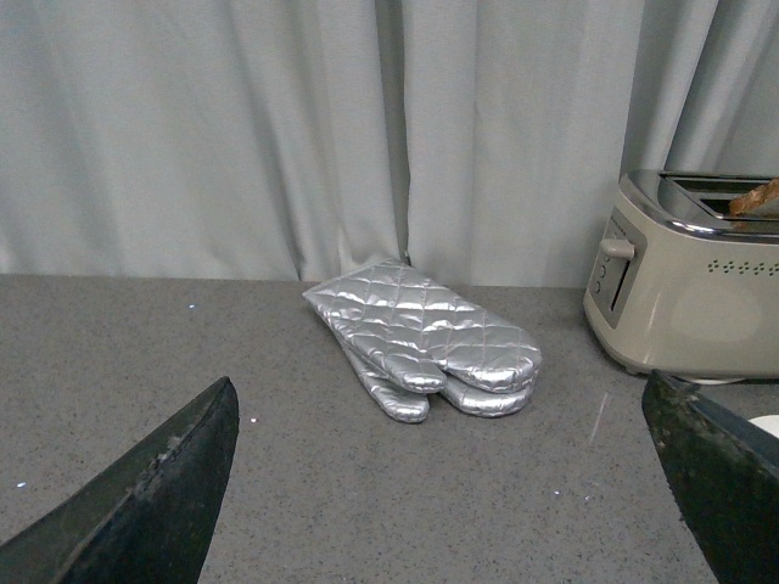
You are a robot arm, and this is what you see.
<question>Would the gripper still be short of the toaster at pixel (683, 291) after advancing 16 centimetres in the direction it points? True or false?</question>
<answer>True.</answer>
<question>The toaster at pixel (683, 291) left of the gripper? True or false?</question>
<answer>False.</answer>
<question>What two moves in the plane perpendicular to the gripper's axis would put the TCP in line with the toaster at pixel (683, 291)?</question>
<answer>Right by 27.1 centimetres and down by 15.7 centimetres.</answer>
